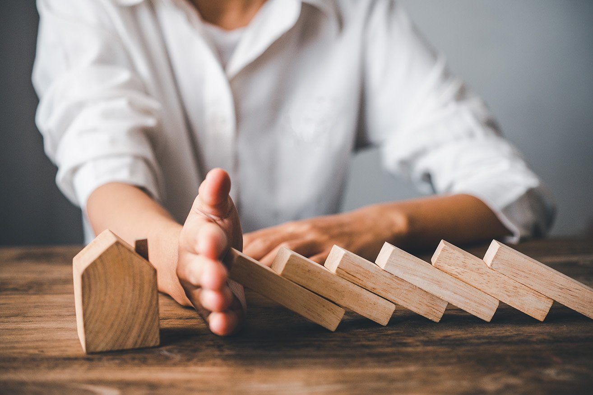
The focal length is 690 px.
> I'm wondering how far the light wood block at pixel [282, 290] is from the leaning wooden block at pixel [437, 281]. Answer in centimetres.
8.9 cm
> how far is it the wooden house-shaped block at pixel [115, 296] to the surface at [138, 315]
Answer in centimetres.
1.6 cm
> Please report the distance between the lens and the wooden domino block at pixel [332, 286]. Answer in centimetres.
38.3 cm
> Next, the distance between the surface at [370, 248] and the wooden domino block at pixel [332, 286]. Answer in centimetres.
18.7 cm
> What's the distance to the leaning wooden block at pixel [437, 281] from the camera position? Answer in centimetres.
39.3 cm
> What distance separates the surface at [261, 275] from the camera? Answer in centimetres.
37.3 cm
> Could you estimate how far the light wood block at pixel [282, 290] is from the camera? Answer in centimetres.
37.6 cm
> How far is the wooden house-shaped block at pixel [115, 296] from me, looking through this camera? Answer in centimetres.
35.1 cm
